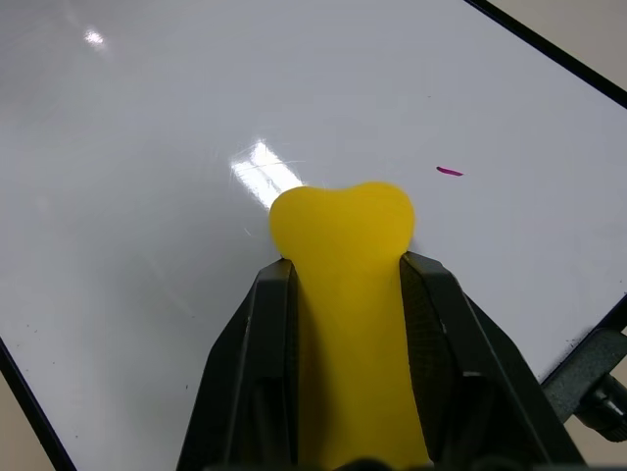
Prompt: Could you tell me how far apart pixel 451,187 and pixel 556,355 really are?
Response: 0.052m

Prompt: Next: pixel 404,362 or pixel 451,187, which is closer to the camera?
Response: Pixel 404,362

Prompt: Which of pixel 166,112 and pixel 315,344 is at the front, depth-wise?
Response: Pixel 315,344

